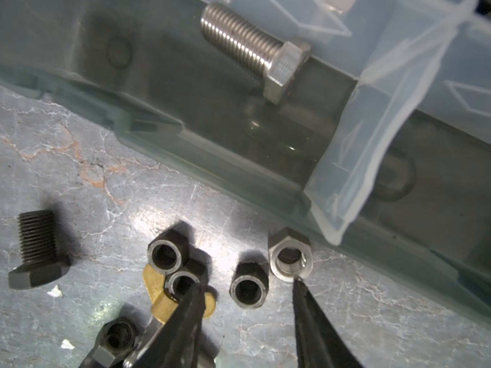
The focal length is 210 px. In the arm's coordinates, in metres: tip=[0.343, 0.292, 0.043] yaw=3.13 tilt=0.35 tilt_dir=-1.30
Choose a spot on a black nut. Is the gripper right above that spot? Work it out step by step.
Black nut: at (249, 288)
Where the gripper would land: (255, 268)
Offset right in the image ≈ -0.004 m
Offset up in the image ≈ -0.015 m
Image right, in the arm's axes = (cos(yaw), sin(yaw)) = (cos(3.13), sin(3.13)) = (-1.000, 0.012)
Image up, in the arm's axes = (-sin(yaw), cos(yaw)) = (-0.012, -1.000)
Move = offset right × image right + offset up × image up = -0.004 × (-1.000, 0.012) + (-0.015) × (-0.012, -1.000) = (0.004, 0.015) m
New position = tip + move = (0.343, 0.292) + (0.004, 0.015) = (0.347, 0.307) m
Length of the move = √(0.004² + 0.015²) = 0.016 m
Lined up (within 0.02 m)? 0.016 < 0.02, so yes
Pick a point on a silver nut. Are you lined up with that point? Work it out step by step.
Silver nut: at (289, 259)
Where the gripper would land: (255, 268)
Offset right in the image ≈ 0.020 m
Offset up in the image ≈ 0.001 m
Image right, in the arm's axes = (cos(yaw), sin(yaw)) = (cos(3.13), sin(3.13)) = (-1.000, 0.012)
Image up, in the arm's axes = (-sin(yaw), cos(yaw)) = (-0.012, -1.000)
Move = offset right × image right + offset up × image up = 0.020 × (-1.000, 0.012) + 0.001 × (-0.012, -1.000) = (-0.020, -0.001) m
New position = tip + move = (0.343, 0.292) + (-0.020, -0.001) = (0.323, 0.291) m
Length of the move = √((-0.020)² + (-0.001)²) = 0.02002 m
Lined up (within 0.02 m)? 0.02002 ≥ 0.02, so no
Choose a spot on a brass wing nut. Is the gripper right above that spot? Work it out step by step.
Brass wing nut: at (164, 306)
Where the gripper would land: (255, 268)
Offset right in the image ≈ -0.053 m
Offset up in the image ≈ -0.022 m
Image right, in the arm's axes = (cos(yaw), sin(yaw)) = (cos(3.13), sin(3.13)) = (-1.000, 0.012)
Image up, in the arm's axes = (-sin(yaw), cos(yaw)) = (-0.012, -1.000)
Move = offset right × image right + offset up × image up = -0.053 × (-1.000, 0.012) + (-0.022) × (-0.012, -1.000) = (0.053, 0.021) m
New position = tip + move = (0.343, 0.292) + (0.053, 0.021) = (0.396, 0.313) m
Length of the move = √(0.053² + 0.021²) = 0.057 m
Lined up (within 0.02 m)? 0.057 ≥ 0.02, so no
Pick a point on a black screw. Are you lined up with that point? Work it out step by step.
Black screw: at (37, 251)
Where the gripper would land: (255, 268)
Offset right in the image ≈ -0.130 m
Offset up in the image ≈ 0.006 m
Image right, in the arm's axes = (cos(yaw), sin(yaw)) = (cos(3.13), sin(3.13)) = (-1.000, 0.012)
Image up, in the arm's axes = (-sin(yaw), cos(yaw)) = (-0.012, -1.000)
Move = offset right × image right + offset up × image up = -0.130 × (-1.000, 0.012) + 0.006 × (-0.012, -1.000) = (0.130, -0.008) m
New position = tip + move = (0.343, 0.292) + (0.130, -0.008) = (0.473, 0.284) m
Length of the move = √(0.130² + (-0.008)²) = 0.130 m
Lined up (within 0.02 m)? 0.130 ≥ 0.02, so no
